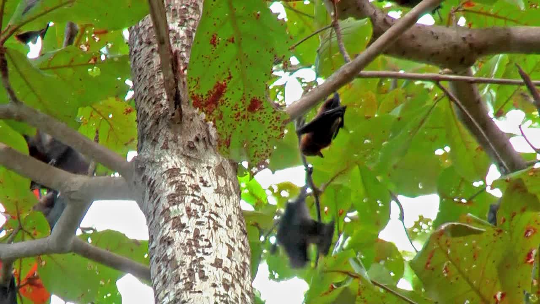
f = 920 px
Tell me how long the thin twig at pixel (x=474, y=122) is, end to end. [feet] Number only.
=> 1.0
Tell me how long the hanging bat at pixel (x=57, y=160) is, end to end. [feet] Number only.
=> 0.8
Give me the depth of the large green leaf at pixel (x=461, y=264). [feet] Number only.
=> 6.9
how wide the large green leaf at pixel (x=461, y=264) is in feet? Number only.
=> 0.6
width check, the green leaf at pixel (x=87, y=74) vs 0.6 ft: is it wider
=> no
the hanging bat at pixel (x=57, y=160), width
[feet] Number only.
=> 0.5
